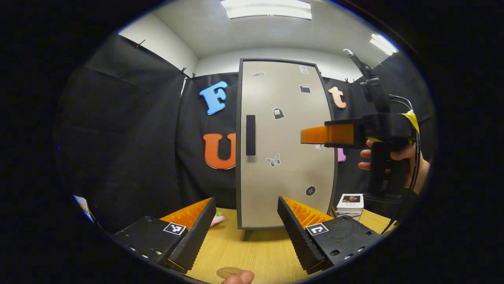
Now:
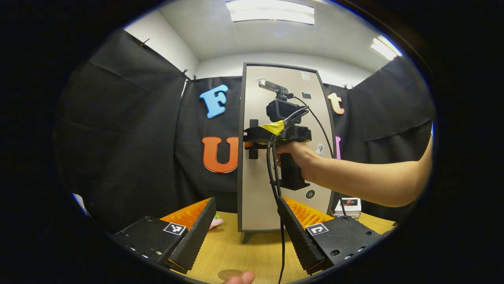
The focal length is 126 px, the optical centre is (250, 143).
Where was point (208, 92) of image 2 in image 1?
[208, 89]
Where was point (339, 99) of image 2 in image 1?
[341, 93]
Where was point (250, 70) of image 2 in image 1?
[246, 65]
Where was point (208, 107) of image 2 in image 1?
[208, 104]
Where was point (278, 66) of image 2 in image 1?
[276, 61]
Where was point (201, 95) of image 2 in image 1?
[201, 92]
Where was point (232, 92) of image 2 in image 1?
[231, 88]
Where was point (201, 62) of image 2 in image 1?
[199, 60]
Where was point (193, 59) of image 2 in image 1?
[192, 57]
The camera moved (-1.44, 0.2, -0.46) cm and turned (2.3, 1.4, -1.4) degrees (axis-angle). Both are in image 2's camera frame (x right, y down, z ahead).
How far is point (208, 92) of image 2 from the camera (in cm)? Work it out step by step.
In image 1: (208, 89)
Lens distortion: too large to triangulate
Depth by eye ≈ 94.4 cm
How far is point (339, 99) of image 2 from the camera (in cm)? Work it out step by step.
In image 1: (341, 93)
Lens distortion: too large to triangulate
Depth by eye ≈ 88.3 cm
